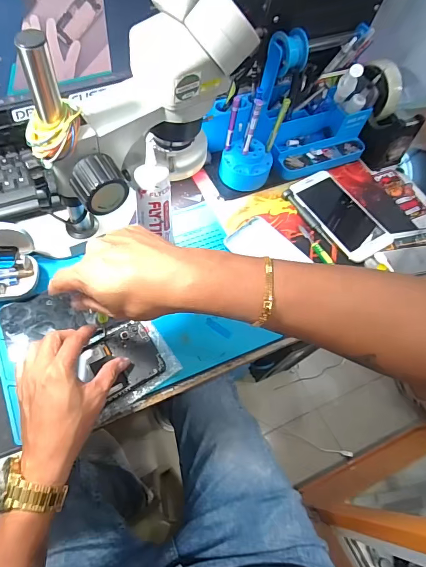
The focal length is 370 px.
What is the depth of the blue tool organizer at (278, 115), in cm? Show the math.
Edge pixels: (218, 154), (371, 109)
True span ~ 23.7 cm
Span in the image = sqrt((371 - 218)**2 + (154 - 109)**2) = 159 px
Depth = focal length * true span / span in the image = 370 * 23.7 / 159 = 55.2 cm
